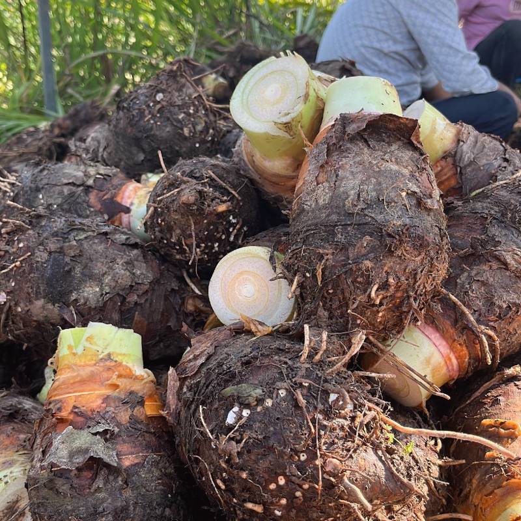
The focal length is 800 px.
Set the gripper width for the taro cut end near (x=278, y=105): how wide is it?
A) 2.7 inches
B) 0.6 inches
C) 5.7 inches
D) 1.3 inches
A
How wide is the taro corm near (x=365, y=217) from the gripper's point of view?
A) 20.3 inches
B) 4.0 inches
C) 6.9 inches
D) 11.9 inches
B
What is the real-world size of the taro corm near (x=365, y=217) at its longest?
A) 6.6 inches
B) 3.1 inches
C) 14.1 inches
A
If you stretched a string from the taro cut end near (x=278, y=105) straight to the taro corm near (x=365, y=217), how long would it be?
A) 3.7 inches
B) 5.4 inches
B
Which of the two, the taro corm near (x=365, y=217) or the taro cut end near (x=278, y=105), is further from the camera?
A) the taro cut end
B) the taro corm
A
